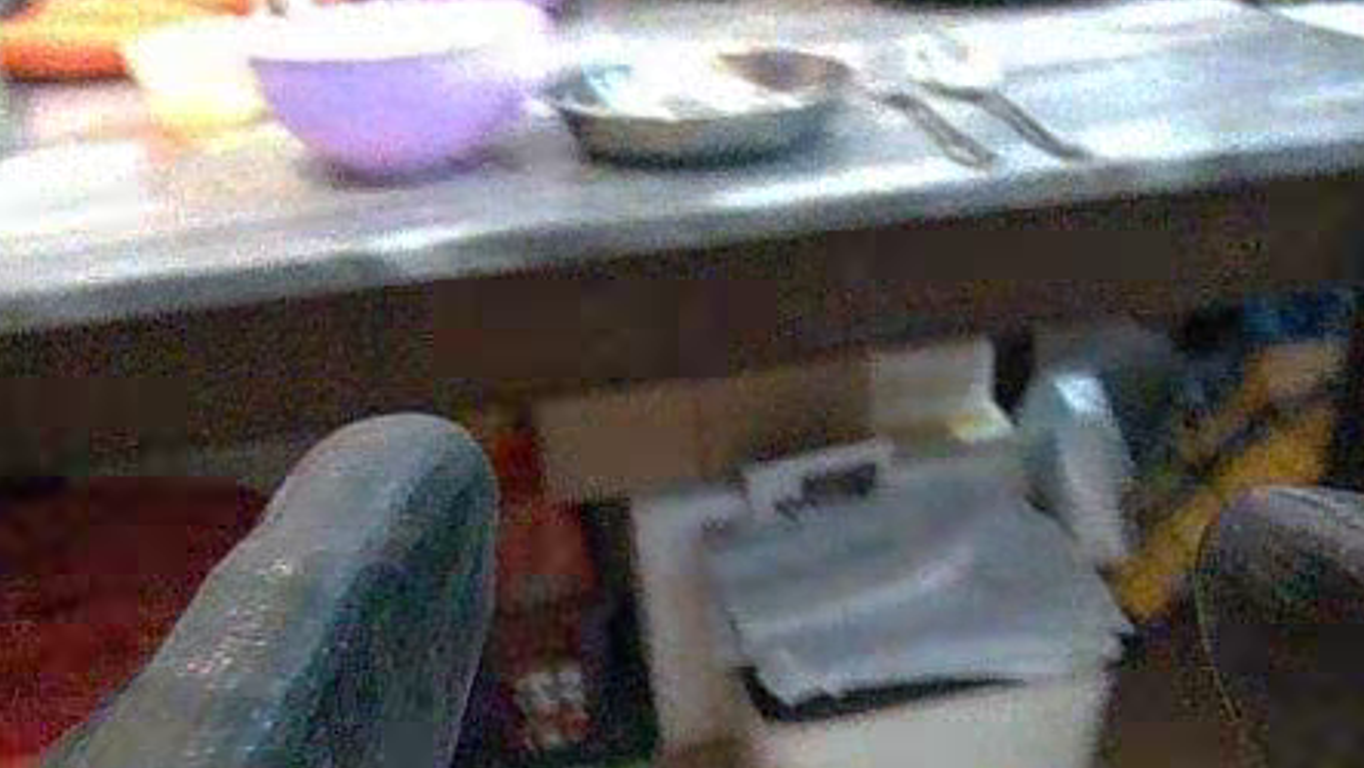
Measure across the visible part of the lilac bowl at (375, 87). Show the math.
Physical span: about 12.5 cm
Opposite edges: (265, 95), (544, 77)
Apparent span = sqrt((544 - 265)^2 + (95 - 77)^2) = 280 px
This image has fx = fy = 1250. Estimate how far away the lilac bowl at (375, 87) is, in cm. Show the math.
Depth = focal length * physical span / apparent span = 1250 * 12.5 / 280 = 55.8 cm
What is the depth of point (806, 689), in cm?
97.8
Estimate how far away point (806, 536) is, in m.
1.118
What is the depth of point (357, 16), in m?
0.644
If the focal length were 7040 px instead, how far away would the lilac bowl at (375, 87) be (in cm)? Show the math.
Depth = focal length * physical span / apparent span = 7040 * 12.5 / 280 = 314.3 cm
